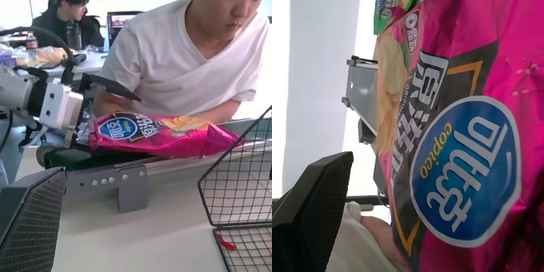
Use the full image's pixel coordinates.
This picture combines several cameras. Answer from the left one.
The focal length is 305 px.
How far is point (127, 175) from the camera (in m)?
0.401
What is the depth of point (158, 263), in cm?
33.7
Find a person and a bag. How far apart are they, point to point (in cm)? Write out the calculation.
Person: pixel (199, 45), depth: about 79.2 cm
Bag: pixel (158, 132), depth: about 40.8 cm
Difference in the image plane: about 29.3 cm
Depth difference = 79.2 - 40.8 = 38.4 cm
Distance = sqrt(difference in the image plane^2 + depth difference^2) = sqrt(29.3^2 + 38.4^2) = 48.3 cm
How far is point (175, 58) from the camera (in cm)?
77.5
